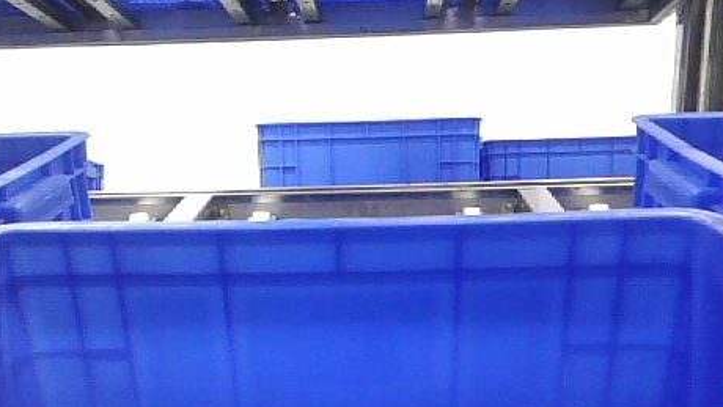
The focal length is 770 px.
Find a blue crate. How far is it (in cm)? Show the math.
Pixel: (431, 148)
Opposite edges: (260, 155), (479, 149)
Size in the image = √((479 − 260)² + (155 − 149)²) = 219 px
Physical size ≈ 42.5 cm
Distance = focal length × physical size / size in the image = 770 × 42.5 / 219 = 149.4 cm
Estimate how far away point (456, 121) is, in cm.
148.9
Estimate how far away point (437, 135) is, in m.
1.495
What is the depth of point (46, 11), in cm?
203.0
